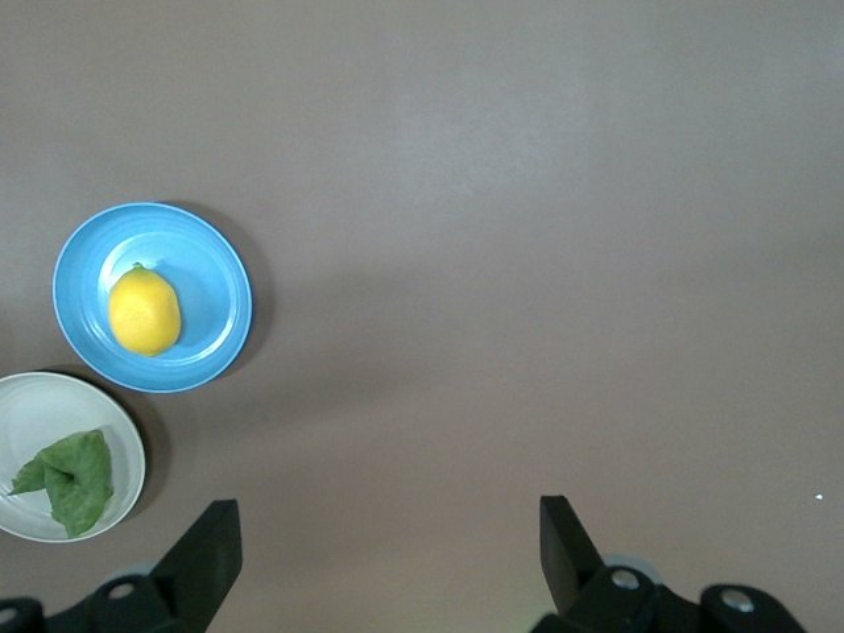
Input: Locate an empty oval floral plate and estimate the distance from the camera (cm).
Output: I can't find the empty oval floral plate in this picture.
Input: Locate the lemon and estimate the distance from the camera (cm).
Output: x=145, y=310, 48.1 centimetres
Input: Where does the blue plate at x=209, y=269 sit, left or right, with respect to the gripper? Tell me briefly.
Output: The answer is left.
